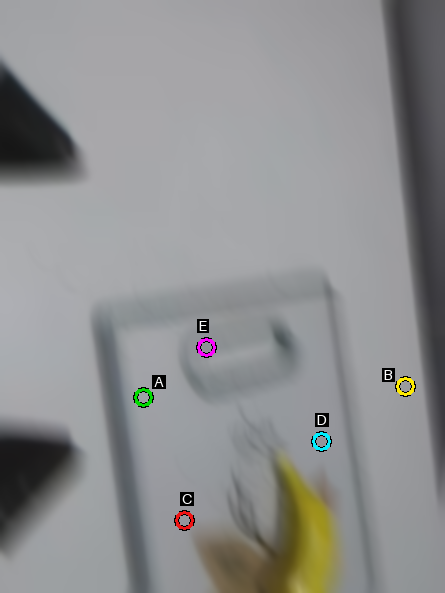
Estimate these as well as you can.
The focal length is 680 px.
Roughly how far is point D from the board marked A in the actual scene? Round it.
Roughly 0.18 meters.
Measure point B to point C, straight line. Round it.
Roughly 0.28 meters.
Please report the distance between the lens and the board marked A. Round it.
Roughly 0.44 meters.
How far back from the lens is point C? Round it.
Roughly 0.45 meters.
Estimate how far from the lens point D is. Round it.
Roughly 0.55 meters.
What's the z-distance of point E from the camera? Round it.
Roughly 0.48 meters.
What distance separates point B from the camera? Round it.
Roughly 0.64 meters.
